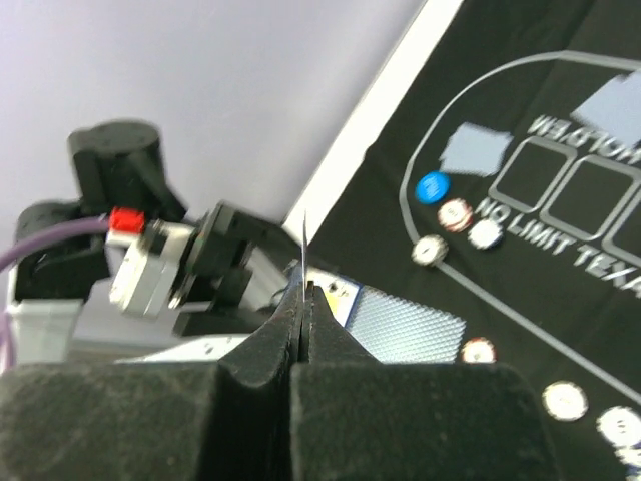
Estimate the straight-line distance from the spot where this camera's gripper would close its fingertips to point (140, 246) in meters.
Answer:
0.156

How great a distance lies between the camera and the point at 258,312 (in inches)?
14.36

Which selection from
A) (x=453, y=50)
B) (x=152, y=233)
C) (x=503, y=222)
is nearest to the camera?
(x=152, y=233)

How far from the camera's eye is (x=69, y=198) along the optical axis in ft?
2.010

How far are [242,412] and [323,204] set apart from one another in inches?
28.84

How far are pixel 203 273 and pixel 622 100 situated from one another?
0.540 meters

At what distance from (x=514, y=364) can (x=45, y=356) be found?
51.6cm

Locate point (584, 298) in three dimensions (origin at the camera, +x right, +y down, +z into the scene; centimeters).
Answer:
(30.5, 6.5, 45.4)

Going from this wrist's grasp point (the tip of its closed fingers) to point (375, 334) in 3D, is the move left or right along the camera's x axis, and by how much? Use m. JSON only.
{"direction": "right", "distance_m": 0.046}

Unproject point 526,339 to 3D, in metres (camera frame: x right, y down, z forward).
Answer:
(0.250, 0.119, 0.481)

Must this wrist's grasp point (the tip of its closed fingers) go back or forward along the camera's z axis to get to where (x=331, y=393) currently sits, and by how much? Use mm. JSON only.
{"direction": "back", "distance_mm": 116}

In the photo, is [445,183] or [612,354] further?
[445,183]

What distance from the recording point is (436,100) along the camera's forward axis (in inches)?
26.34

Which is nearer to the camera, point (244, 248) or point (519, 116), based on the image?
point (244, 248)

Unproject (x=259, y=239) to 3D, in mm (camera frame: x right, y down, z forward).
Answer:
(-53, -2, 329)

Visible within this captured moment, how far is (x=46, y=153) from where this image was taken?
566 mm

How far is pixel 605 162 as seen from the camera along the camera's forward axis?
47.9 centimetres

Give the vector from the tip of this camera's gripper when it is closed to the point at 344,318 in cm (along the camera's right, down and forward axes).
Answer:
(2.3, 4.1, 17.0)

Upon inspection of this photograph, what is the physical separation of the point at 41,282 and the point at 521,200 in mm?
551

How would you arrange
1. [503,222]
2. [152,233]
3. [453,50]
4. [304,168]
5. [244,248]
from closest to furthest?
[152,233] < [244,248] < [503,222] < [453,50] < [304,168]

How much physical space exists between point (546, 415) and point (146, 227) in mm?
464

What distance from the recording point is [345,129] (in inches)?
31.22

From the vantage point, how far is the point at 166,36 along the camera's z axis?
576mm

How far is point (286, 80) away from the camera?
72.0 cm

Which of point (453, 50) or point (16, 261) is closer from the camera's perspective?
point (16, 261)

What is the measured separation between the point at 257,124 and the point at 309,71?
0.462 feet

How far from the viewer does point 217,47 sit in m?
0.625
